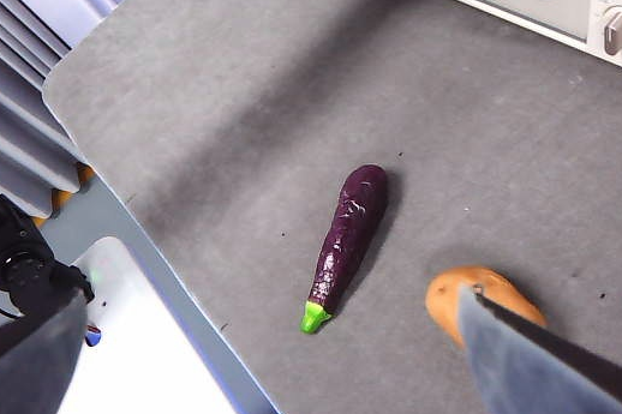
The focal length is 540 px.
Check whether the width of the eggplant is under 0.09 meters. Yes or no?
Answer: Yes.
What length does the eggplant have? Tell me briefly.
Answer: 0.154 meters or so.
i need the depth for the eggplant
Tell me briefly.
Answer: 0.495 meters or so.
